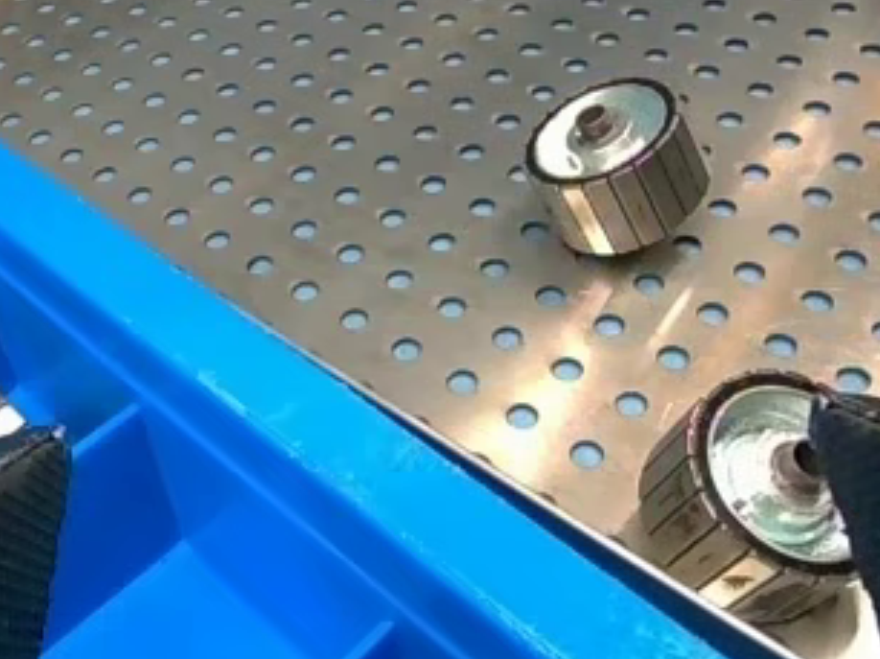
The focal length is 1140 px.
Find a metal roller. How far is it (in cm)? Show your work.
Location: (613, 159)
Opposite edges: (583, 94), (652, 243)
Size in the image = √((652 - 583)² + (243 - 94)²) = 164 px
Actual size ≈ 3.9 cm
Depth = focal length · actual size / size in the image = 1140 · 3.9 / 164 = 27.1 cm
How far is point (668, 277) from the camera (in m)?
0.254
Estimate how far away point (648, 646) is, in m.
0.111
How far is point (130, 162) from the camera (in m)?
0.312
